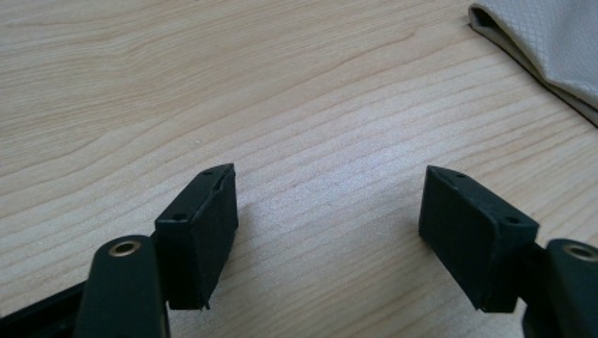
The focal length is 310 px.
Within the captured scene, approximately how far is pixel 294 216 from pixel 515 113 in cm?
10.6

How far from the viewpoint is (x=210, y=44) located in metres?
0.15

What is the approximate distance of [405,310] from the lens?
9.2cm

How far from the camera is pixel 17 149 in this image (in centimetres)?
12.2

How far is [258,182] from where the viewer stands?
0.376ft

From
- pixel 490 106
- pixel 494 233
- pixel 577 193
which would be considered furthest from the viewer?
pixel 490 106

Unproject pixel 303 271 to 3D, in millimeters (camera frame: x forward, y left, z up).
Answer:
(98, -2, -33)

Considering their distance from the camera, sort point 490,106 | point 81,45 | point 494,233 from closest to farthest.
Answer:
point 494,233 < point 490,106 < point 81,45

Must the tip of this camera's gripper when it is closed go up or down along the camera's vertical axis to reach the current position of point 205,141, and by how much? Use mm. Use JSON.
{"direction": "up", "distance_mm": 19}

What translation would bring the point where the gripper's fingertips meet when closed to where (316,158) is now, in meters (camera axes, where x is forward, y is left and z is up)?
(0.006, 0.003, 0.012)

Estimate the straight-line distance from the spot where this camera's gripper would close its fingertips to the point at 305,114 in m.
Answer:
0.04

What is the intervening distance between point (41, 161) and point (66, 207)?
1.04 inches

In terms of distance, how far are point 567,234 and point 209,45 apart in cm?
16.9

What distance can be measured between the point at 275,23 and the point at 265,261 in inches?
4.92

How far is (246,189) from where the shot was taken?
4.46 inches

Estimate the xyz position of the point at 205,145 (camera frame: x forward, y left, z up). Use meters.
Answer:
(0.123, 0.038, 0.010)

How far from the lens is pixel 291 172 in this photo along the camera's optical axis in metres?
0.12

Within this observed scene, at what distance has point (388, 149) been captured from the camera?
0.12 meters

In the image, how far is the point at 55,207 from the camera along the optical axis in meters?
0.11

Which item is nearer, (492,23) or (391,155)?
(391,155)

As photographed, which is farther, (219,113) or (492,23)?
(492,23)

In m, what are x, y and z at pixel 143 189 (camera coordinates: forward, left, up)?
(0.113, 0.058, -0.007)

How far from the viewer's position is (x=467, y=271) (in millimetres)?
72

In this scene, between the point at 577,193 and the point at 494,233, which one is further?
the point at 577,193

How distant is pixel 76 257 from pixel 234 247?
5.2cm

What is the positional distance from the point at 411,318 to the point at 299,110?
0.09m

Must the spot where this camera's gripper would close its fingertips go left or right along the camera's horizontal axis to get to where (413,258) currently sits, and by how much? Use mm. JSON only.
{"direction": "right", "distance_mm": 28}
